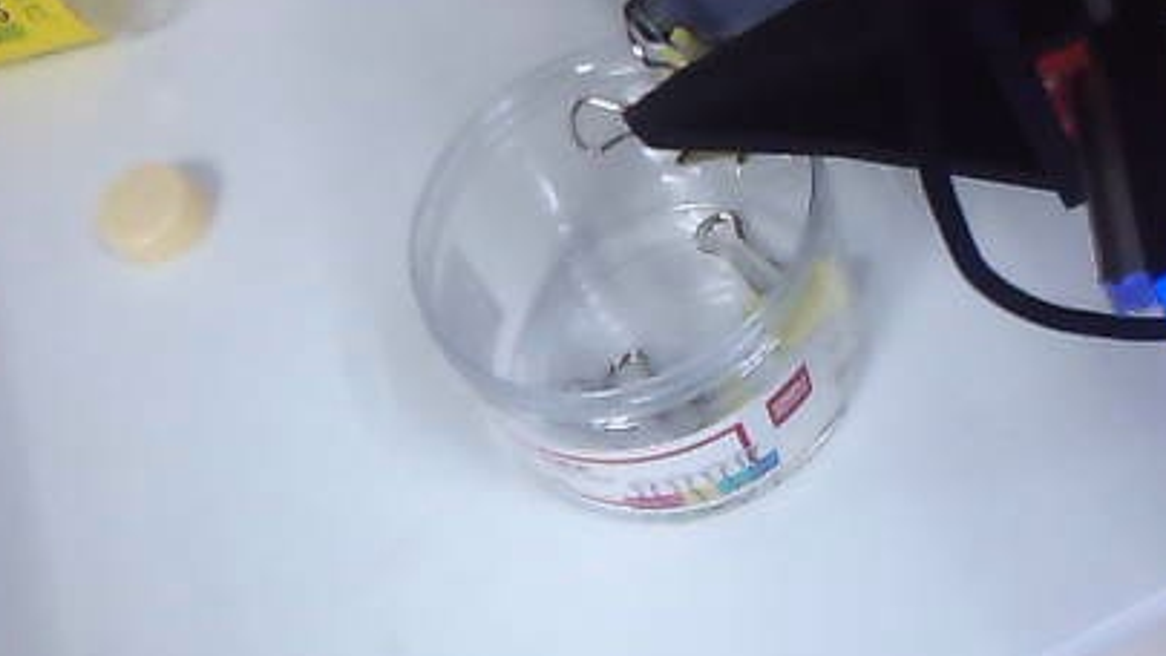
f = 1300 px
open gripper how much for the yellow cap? 1.4 in
